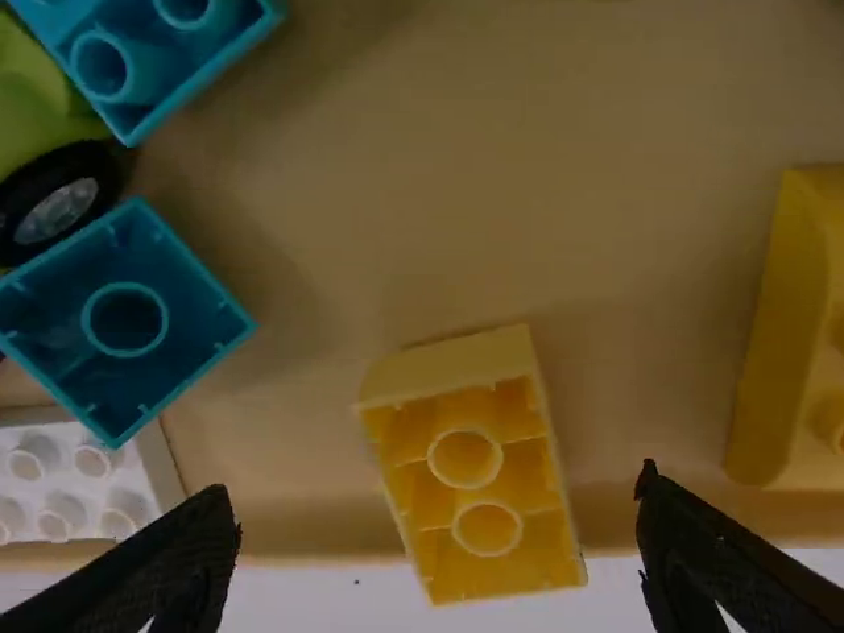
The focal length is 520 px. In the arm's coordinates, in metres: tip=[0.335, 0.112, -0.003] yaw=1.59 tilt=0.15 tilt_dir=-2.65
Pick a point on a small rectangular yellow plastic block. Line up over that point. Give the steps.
Small rectangular yellow plastic block: at (452, 412)
Spot straight below the gripper: (436, 498)
Gap right in the image ≈ 0.003 m
Gap up in the image ≈ 0.019 m
Image right, in the arm's axes = (cos(yaw), sin(yaw)) = (cos(1.59), sin(1.59)) = (-0.019, 1.000)
Image up, in the arm's axes = (-sin(yaw), cos(yaw)) = (-1.000, -0.019)
Move = gap right × image right + gap up × image up = 0.003 × (-0.019, 1.000) + 0.019 × (-1.000, -0.019) = (-0.019, 0.003) m
Goal = tip + move = (0.335, 0.112) + (-0.019, 0.003) = (0.316, 0.115) m
Distance to move = √((-0.019)² + 0.003²) = 0.019 m
Lined up to begin with (within 0.02 m)? 0.019 < 0.02, so yes
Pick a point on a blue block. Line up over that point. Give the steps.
Blue block: at (115, 317)
Spot straight below the gripper: (436, 498)
Gap right in the image ≈ -0.057 m
Gap up in the image ≈ 0.035 m
Image right, in the arm's axes = (cos(yaw), sin(yaw)) = (cos(1.59), sin(1.59)) = (-0.019, 1.000)
Image up, in the arm's axes = (-sin(yaw), cos(yaw)) = (-1.000, -0.019)
Move = gap right × image right + gap up × image up = -0.057 × (-0.019, 1.000) + 0.035 × (-1.000, -0.019) = (-0.034, -0.058) m
Goal = tip + move = (0.335, 0.112) + (-0.034, -0.058) = (0.301, 0.054) m
Distance to move = √((-0.034)² + (-0.058)²) = 0.067 m
Lined up to begin with (within 0.02 m)? 0.067 ≥ 0.02, so no
